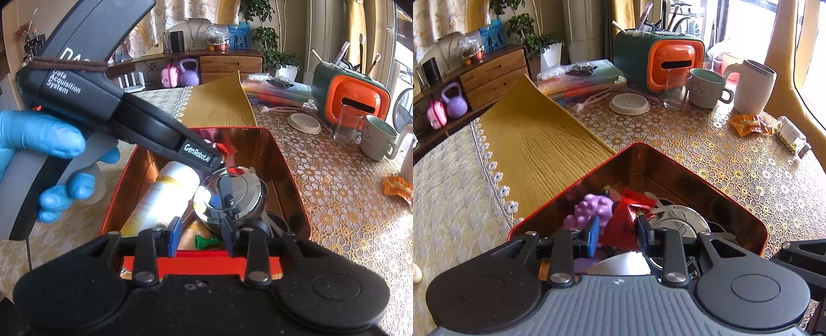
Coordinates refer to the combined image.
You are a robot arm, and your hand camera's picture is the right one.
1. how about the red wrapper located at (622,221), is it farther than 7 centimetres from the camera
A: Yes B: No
A: Yes
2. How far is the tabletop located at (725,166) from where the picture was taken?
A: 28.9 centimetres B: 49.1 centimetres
A: 28.9 centimetres
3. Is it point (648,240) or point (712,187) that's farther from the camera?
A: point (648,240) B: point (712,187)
B: point (712,187)
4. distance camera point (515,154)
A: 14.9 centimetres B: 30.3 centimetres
B: 30.3 centimetres
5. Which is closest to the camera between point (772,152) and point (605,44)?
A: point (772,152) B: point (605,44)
A: point (772,152)
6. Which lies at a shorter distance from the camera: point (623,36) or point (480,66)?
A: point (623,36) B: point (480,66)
A: point (623,36)
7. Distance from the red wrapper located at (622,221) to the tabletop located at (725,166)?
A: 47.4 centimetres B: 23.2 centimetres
B: 23.2 centimetres
